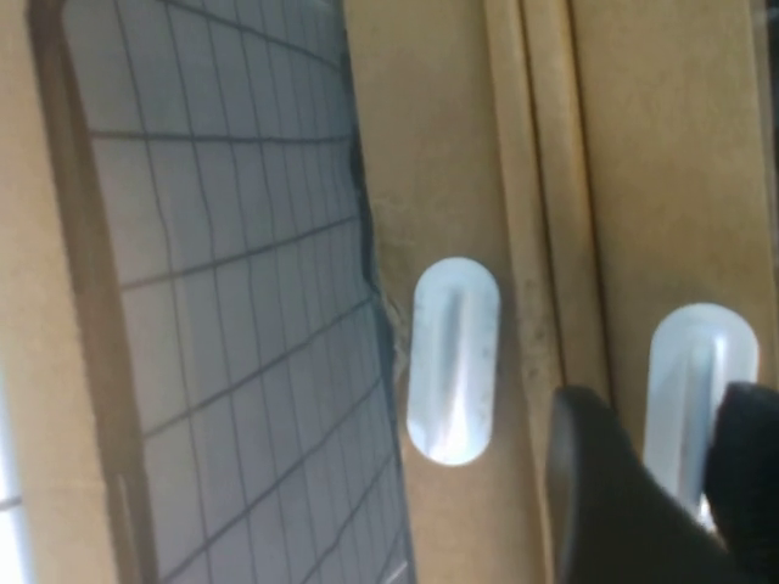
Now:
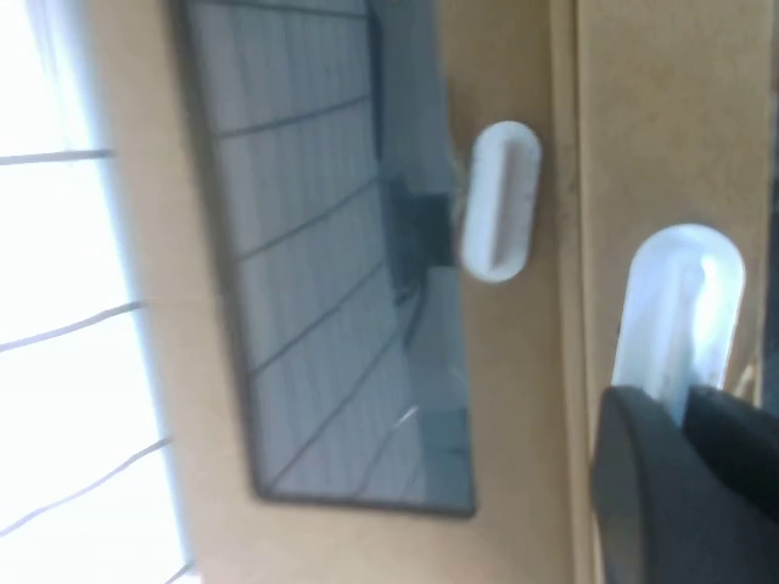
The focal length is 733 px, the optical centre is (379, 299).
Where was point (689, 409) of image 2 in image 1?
on the gripper
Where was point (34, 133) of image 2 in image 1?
out of view
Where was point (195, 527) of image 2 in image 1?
out of view
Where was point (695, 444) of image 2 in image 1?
on the gripper
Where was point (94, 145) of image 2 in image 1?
out of view
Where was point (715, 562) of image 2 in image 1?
on the gripper
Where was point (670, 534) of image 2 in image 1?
on the gripper
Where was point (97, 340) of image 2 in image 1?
out of view
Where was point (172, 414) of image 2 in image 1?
out of view
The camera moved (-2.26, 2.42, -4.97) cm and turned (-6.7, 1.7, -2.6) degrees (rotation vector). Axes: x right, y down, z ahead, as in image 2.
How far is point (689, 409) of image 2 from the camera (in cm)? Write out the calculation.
In image 1: it moves with the camera, so can't triangulate
Depth by eye ≈ 10.9 cm
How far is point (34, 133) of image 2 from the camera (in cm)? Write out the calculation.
In image 1: out of view, so can't triangulate
Depth by eye ≈ 21.1 cm
